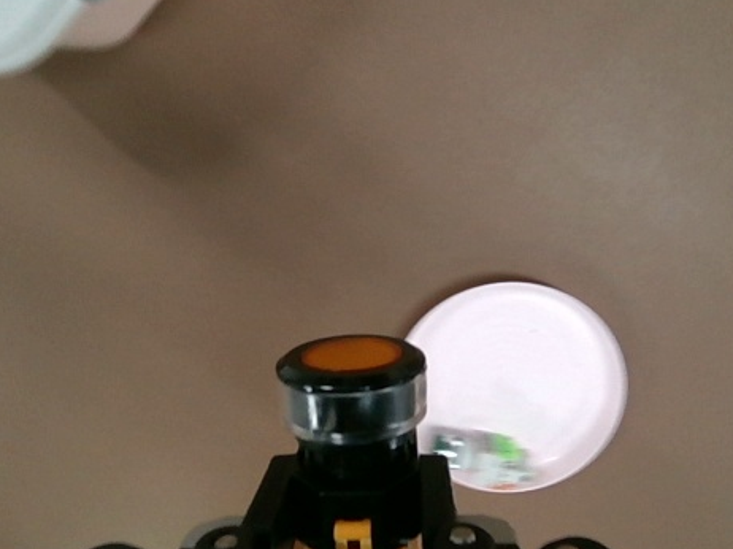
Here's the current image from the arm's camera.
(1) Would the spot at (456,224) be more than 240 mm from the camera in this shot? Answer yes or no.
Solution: yes
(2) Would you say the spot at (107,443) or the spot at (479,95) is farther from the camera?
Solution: the spot at (107,443)
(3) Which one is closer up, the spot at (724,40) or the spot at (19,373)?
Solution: the spot at (724,40)
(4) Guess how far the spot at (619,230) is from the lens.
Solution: about 469 mm
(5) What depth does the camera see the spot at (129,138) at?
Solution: about 492 mm
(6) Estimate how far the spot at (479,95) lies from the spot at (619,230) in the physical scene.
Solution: about 151 mm
